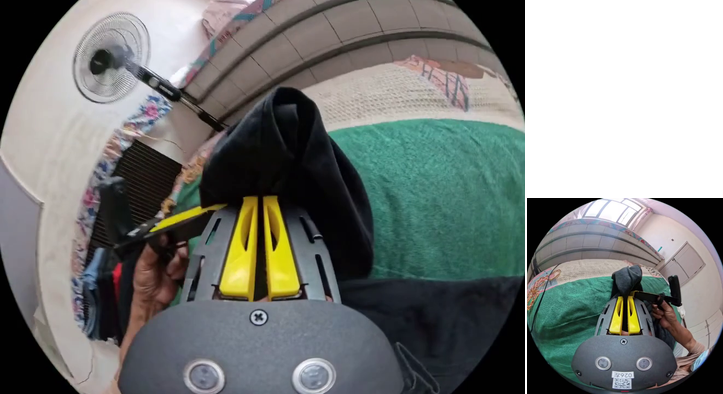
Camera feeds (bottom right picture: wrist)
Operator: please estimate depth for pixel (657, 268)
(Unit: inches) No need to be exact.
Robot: Roughly 92 inches.
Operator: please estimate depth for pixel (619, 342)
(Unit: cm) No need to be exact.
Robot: Around 4 centimetres.
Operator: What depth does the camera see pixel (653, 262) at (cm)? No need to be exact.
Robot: I'd estimate 196 centimetres.
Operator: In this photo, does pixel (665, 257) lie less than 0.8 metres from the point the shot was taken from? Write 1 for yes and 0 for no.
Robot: 0
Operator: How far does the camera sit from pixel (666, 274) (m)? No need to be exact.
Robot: Roughly 2.13 metres from the viewpoint.
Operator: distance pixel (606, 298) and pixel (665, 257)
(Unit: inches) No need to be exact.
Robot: I get 120 inches.
